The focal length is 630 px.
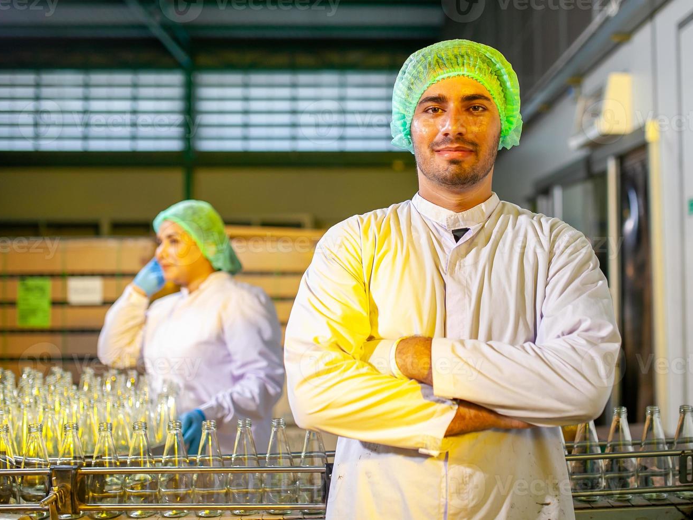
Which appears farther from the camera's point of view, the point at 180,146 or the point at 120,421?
the point at 180,146

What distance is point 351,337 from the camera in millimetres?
1241

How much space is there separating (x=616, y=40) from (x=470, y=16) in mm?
2999

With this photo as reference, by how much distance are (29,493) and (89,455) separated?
159mm

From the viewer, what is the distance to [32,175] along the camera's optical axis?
7072 millimetres

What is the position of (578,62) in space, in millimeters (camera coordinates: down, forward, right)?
(-1291, 4076, 1522)

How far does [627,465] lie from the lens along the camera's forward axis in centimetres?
153

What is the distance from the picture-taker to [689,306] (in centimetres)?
298

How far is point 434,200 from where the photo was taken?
1.41 m

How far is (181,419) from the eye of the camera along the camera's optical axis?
2.04 m

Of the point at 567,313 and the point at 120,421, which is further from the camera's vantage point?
the point at 120,421

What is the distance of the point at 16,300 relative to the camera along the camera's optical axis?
557cm

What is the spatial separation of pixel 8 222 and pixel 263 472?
6.59 meters

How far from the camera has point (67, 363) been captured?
219 inches

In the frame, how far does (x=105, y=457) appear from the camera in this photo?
1.52 meters

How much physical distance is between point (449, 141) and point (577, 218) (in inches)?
151

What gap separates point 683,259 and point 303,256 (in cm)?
299

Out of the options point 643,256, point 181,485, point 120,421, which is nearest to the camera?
point 181,485

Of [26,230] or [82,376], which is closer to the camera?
[82,376]

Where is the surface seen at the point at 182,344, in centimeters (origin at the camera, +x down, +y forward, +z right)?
(35, 262, -68)

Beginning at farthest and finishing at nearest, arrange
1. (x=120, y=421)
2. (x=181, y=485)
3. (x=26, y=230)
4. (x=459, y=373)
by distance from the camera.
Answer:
(x=26, y=230)
(x=120, y=421)
(x=181, y=485)
(x=459, y=373)

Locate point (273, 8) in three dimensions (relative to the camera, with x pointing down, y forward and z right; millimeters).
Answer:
(-2743, 6849, -791)

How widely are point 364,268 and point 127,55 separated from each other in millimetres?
6842
